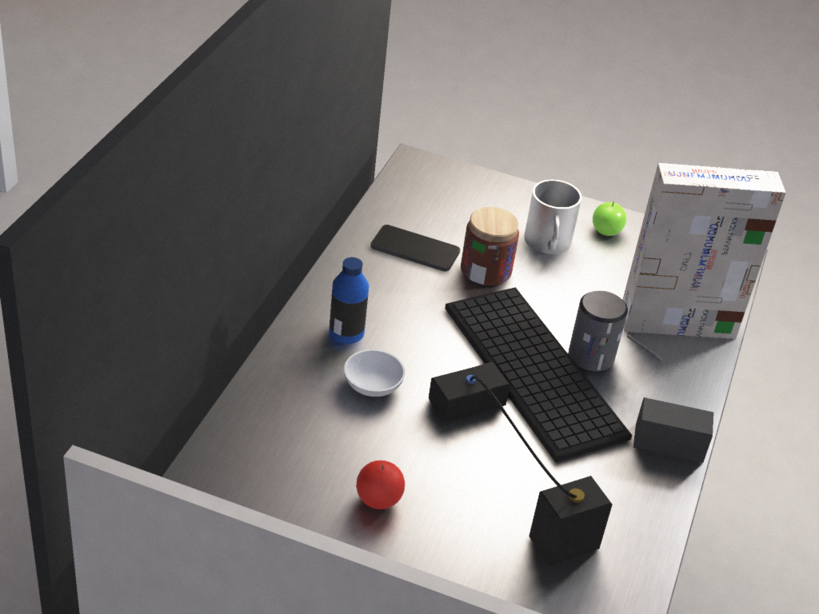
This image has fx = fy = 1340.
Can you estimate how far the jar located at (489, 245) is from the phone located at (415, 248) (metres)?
0.16 m
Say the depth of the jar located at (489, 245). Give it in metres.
2.16 m
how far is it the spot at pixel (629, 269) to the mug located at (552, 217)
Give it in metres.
0.17 m
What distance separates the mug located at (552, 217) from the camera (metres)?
2.25 m
